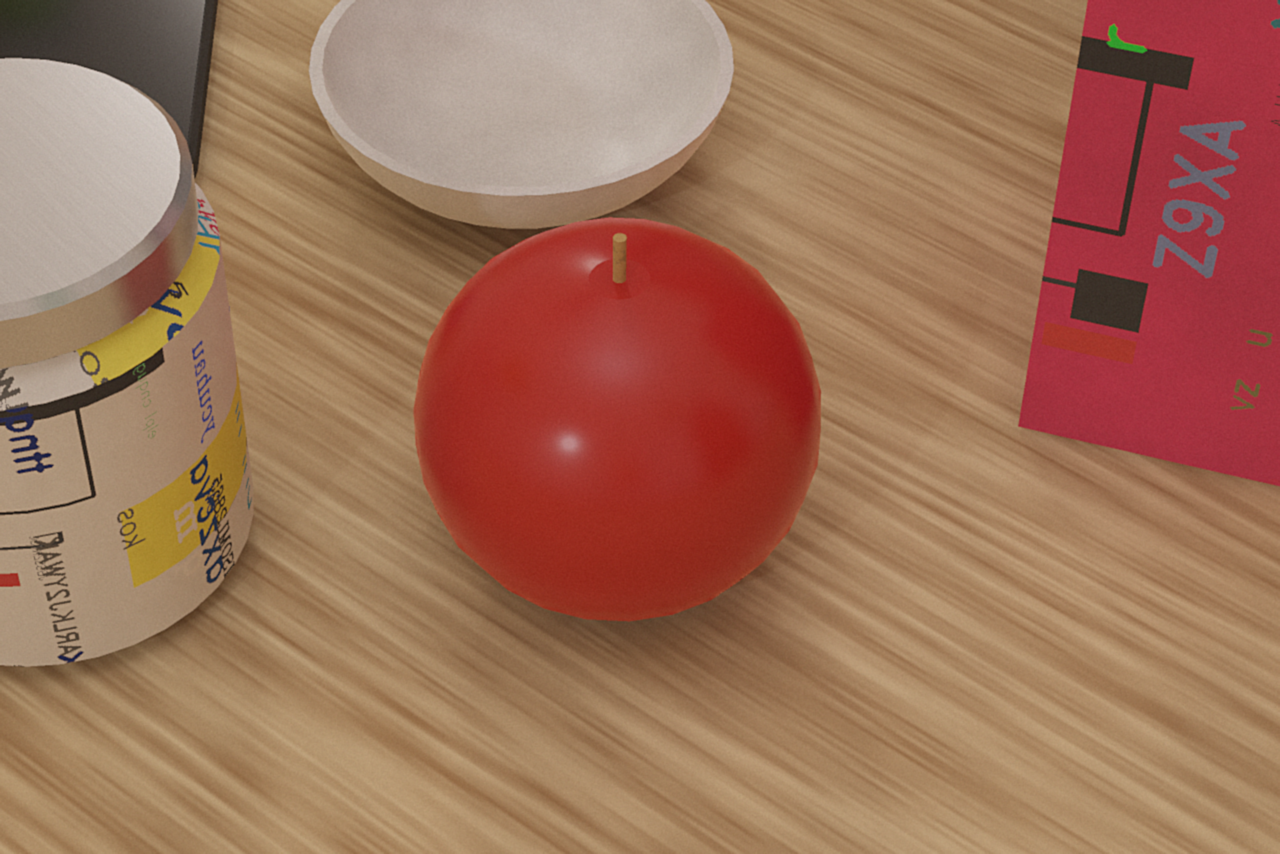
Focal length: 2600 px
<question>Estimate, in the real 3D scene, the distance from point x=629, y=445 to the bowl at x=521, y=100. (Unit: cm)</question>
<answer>18.6</answer>
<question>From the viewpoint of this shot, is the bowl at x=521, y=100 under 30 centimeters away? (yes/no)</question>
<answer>No</answer>
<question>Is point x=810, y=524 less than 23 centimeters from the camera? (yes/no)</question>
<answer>No</answer>
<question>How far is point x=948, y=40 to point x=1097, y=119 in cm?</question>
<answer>16.7</answer>
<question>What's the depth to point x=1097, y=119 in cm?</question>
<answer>50.5</answer>
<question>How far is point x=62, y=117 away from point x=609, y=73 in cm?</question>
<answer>18.9</answer>
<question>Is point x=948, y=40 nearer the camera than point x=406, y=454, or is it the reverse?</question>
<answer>point x=406, y=454</answer>
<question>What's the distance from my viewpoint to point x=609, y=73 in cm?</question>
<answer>64.4</answer>
